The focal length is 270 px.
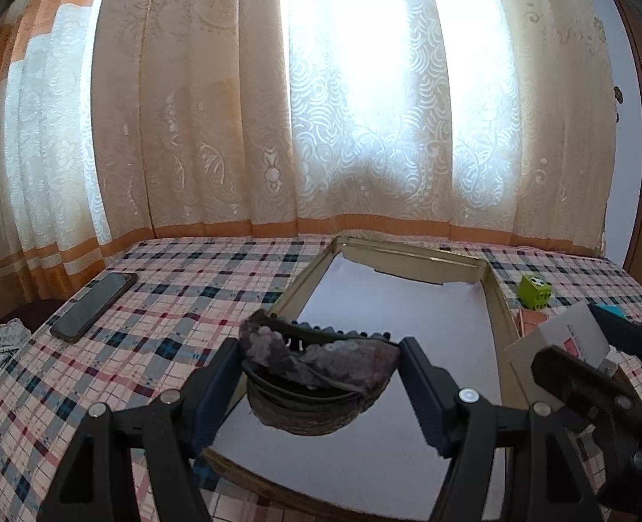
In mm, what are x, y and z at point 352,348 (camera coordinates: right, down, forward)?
(13, 34, 102)

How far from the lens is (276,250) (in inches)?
17.19

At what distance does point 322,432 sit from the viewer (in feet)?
0.307

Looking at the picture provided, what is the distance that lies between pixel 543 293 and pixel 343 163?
371 mm

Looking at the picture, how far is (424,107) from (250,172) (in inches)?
11.96

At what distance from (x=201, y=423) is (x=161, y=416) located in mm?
13

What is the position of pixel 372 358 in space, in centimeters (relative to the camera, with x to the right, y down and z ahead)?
(2.0, 3.8, 10.0)

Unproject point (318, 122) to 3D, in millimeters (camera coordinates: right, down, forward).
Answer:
(-4, -215, 384)

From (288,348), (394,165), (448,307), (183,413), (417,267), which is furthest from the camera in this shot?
(394,165)

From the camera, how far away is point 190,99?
37.4 cm

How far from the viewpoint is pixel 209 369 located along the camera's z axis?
0.284 ft

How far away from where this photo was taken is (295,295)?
9.78 inches

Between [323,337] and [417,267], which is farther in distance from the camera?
[417,267]

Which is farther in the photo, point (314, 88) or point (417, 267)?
point (314, 88)

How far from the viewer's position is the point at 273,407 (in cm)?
8.9

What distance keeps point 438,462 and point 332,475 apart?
0.068 metres

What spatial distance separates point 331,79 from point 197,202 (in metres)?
0.328

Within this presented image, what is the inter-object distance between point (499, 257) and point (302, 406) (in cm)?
46.2

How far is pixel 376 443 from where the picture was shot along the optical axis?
14.4 cm

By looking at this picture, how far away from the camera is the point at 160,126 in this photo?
39.5 centimetres

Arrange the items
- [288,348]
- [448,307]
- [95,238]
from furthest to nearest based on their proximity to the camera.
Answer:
1. [95,238]
2. [448,307]
3. [288,348]

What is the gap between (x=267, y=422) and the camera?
0.307ft

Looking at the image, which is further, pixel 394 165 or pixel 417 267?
pixel 394 165
